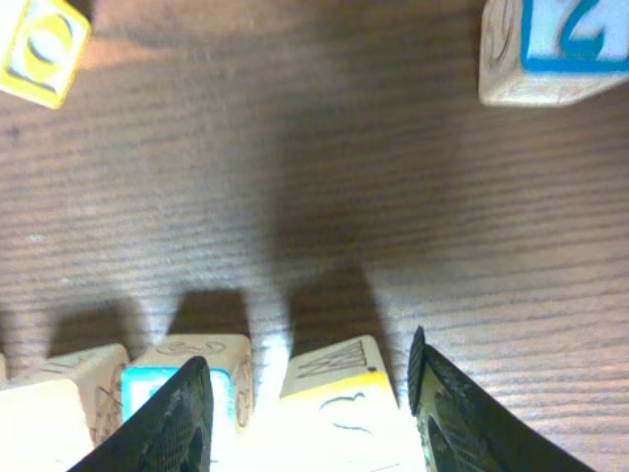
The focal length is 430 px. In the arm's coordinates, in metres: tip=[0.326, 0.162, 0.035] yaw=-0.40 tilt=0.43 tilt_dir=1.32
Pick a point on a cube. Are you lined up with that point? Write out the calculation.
Cube: pixel (12, 41)
Where the gripper would land: (310, 346)
Error right in the picture ~ -0.076 m
Error up in the picture ~ 0.085 m
Picture right, in the arm's axes = (cos(yaw), sin(yaw)) = (cos(-0.40), sin(-0.40)) = (0.921, -0.389)
Picture up, in the arm's axes = (-sin(yaw), cos(yaw)) = (0.389, 0.921)
Move = error right * picture right + error up * picture up = -0.076 * (0.921, -0.389) + 0.085 * (0.389, 0.921) = (-0.037, 0.108) m
Goal = tip + move = (0.326, 0.162) + (-0.037, 0.108) = (0.289, 0.270) m
Length of the move = sqrt((-0.037)**2 + 0.108**2) = 0.114 m
Lined up (within 0.02 m)? 0.114 >= 0.02, so no
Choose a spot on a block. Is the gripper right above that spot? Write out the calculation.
Block: pixel (563, 46)
Where the gripper would land: (310, 346)
Error right in the picture ~ 0.061 m
Error up in the picture ~ 0.079 m
Picture right, in the arm's axes = (cos(yaw), sin(yaw)) = (cos(-0.40), sin(-0.40)) = (0.921, -0.389)
Picture up, in the arm's axes = (-sin(yaw), cos(yaw)) = (0.389, 0.921)
Move = error right * picture right + error up * picture up = 0.061 * (0.921, -0.389) + 0.079 * (0.389, 0.921) = (0.087, 0.049) m
Goal = tip + move = (0.326, 0.162) + (0.087, 0.049) = (0.413, 0.211) m
Length of the move = sqrt(0.087**2 + 0.049**2) = 0.100 m
Lined up (within 0.02 m)? 0.100 >= 0.02, so no
